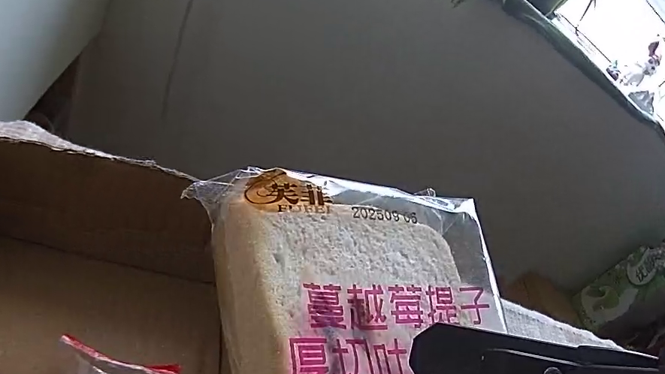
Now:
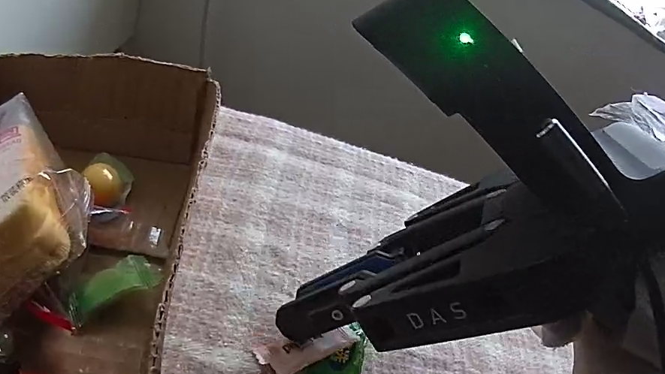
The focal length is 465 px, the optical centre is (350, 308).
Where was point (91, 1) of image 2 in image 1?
[66, 6]
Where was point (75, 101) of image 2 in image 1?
[86, 204]
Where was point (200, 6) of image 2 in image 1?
[178, 15]
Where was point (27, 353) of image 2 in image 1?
out of view
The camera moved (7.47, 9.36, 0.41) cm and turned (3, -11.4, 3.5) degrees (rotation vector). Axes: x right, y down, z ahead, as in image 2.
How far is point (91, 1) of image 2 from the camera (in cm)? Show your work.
In image 1: (66, 6)
Lens distortion: too large to triangulate
Depth ≈ 41.3 cm
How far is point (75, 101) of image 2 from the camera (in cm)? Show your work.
In image 1: (86, 204)
Lens distortion: too large to triangulate
Depth ≈ 22.9 cm
